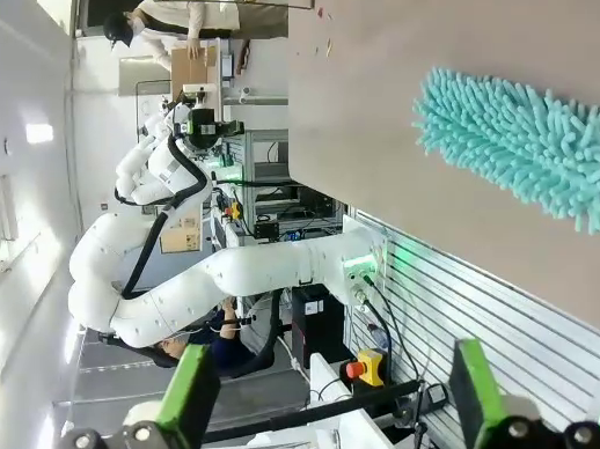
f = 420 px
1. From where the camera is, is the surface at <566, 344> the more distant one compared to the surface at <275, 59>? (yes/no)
no
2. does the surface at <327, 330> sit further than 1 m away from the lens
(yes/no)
yes
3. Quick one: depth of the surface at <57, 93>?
4.85 m
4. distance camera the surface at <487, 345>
0.65 m
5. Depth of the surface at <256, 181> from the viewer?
2.36 m
